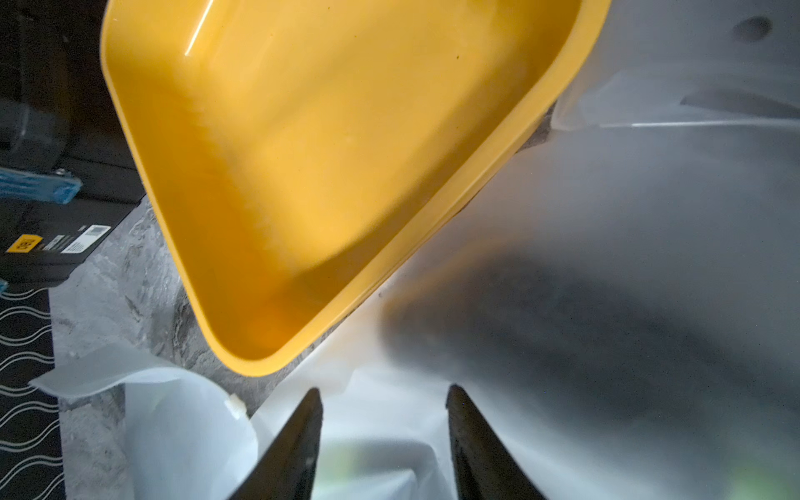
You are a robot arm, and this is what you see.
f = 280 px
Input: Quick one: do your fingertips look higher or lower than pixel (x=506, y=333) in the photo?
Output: lower
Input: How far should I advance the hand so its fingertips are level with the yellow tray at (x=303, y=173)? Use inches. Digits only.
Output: 6.3
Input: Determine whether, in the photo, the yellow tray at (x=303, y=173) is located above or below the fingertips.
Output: above
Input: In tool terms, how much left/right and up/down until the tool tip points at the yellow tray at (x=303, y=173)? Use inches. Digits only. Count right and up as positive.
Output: -2.7, 1.4
